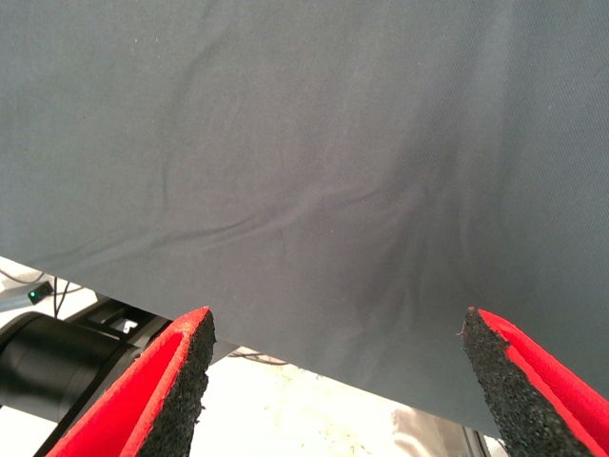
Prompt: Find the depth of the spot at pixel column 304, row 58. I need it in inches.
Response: Estimated at 7.2 inches.

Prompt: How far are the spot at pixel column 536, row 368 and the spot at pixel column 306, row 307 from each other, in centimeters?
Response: approx 17.1 centimeters

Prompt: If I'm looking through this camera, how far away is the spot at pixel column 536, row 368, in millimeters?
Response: Roughly 73 millimeters from the viewpoint.

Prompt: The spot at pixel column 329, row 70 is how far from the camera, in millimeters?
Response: About 183 millimeters from the camera.

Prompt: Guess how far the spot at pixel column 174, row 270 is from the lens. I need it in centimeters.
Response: Around 23.8 centimeters.

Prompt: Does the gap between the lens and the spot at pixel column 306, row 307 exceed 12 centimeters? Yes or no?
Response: yes

